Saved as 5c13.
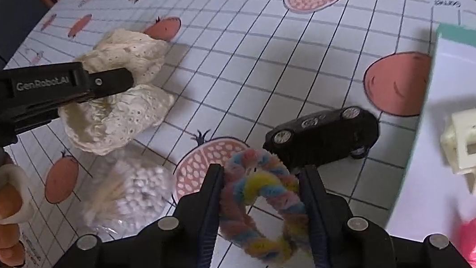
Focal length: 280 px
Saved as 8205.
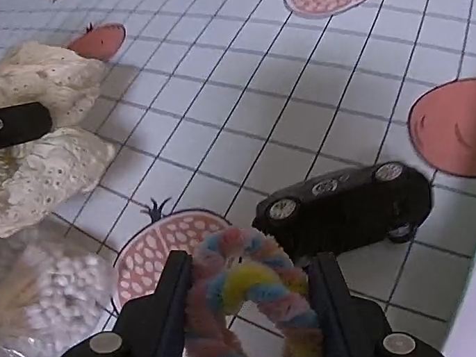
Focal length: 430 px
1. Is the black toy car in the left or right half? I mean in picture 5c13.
right
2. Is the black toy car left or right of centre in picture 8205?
right
